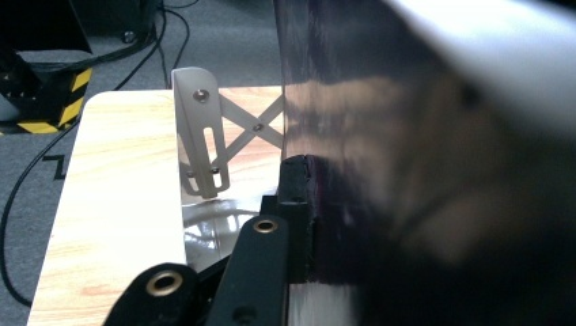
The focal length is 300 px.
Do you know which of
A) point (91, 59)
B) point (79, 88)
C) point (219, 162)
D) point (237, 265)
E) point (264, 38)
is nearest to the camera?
point (237, 265)

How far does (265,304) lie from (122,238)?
0.28 meters

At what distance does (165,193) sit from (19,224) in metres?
0.88

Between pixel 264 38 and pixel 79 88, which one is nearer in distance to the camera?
pixel 79 88

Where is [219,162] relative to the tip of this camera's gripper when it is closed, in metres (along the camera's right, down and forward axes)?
(-0.069, -0.009, 0.143)

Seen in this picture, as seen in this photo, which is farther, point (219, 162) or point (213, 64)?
point (213, 64)

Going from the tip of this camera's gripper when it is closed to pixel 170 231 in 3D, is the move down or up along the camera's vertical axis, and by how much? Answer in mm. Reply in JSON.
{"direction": "down", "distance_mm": 59}

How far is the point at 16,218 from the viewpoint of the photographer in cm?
87.5

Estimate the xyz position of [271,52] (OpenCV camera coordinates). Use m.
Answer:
(-0.082, -0.529, 1.399)

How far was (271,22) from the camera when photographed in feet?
4.98

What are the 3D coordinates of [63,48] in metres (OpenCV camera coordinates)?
(-0.825, -0.423, 1.072)

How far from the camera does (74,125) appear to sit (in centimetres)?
105.5

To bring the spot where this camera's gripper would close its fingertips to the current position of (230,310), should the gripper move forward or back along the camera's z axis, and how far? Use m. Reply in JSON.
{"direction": "back", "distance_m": 0.062}

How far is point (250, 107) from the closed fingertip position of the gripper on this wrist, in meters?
0.28

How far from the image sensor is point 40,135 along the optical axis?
102.6 cm

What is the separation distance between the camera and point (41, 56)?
1.19 metres

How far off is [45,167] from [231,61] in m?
0.81

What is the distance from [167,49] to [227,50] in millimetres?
266

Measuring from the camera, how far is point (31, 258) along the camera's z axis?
2.702 feet

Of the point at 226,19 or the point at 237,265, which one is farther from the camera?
the point at 226,19

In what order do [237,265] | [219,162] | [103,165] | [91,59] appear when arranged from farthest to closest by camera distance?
1. [91,59]
2. [103,165]
3. [219,162]
4. [237,265]

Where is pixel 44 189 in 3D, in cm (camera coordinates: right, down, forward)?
(-77.3, 8.2, 92.7)

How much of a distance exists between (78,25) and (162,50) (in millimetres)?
348

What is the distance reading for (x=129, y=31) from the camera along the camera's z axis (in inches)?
50.52

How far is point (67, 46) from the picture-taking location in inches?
42.05

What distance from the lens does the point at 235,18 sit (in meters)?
1.51

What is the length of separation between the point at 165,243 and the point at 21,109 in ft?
3.76
